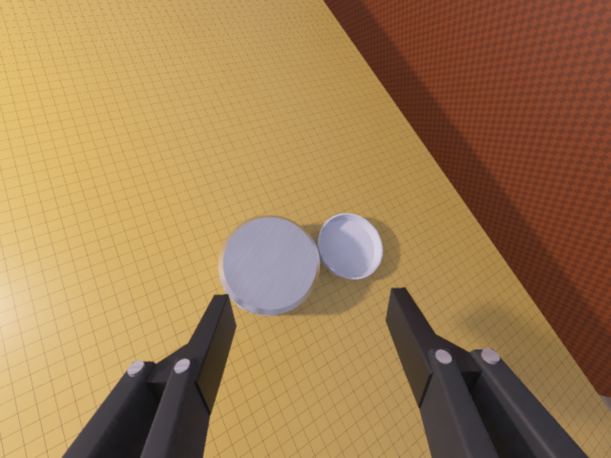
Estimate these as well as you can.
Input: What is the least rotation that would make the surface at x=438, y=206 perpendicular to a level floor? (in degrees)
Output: About 90 degrees.
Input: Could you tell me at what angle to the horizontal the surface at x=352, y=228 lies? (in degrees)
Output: About 1 degree.
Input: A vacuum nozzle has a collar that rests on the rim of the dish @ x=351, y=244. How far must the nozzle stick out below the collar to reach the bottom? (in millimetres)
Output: About 11 mm.
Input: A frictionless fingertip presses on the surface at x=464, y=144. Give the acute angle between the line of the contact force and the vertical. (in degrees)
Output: About 90 degrees.
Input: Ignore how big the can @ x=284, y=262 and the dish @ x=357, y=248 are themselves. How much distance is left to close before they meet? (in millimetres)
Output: About 7 mm.
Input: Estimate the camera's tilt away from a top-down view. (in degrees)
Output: About 24 degrees.
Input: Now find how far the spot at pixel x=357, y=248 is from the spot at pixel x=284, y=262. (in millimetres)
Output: About 91 mm.
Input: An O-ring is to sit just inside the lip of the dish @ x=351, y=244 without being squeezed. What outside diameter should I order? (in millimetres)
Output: About 66 mm.
